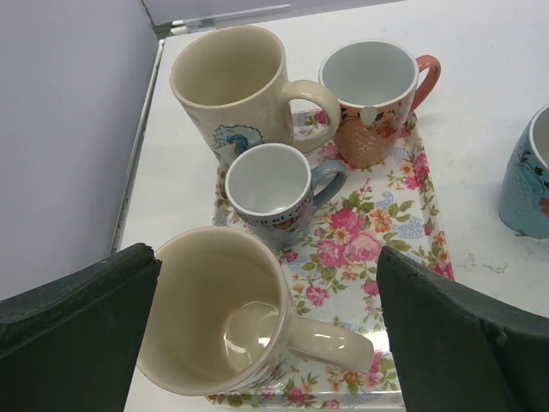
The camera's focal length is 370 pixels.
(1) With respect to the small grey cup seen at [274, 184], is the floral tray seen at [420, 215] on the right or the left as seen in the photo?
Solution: right
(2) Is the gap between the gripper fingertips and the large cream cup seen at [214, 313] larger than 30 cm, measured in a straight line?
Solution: no
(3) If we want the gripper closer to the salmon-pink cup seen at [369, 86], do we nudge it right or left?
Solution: right
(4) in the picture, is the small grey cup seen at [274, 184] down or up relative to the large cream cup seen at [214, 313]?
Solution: up
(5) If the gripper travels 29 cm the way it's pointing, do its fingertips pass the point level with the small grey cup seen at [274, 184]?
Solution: yes
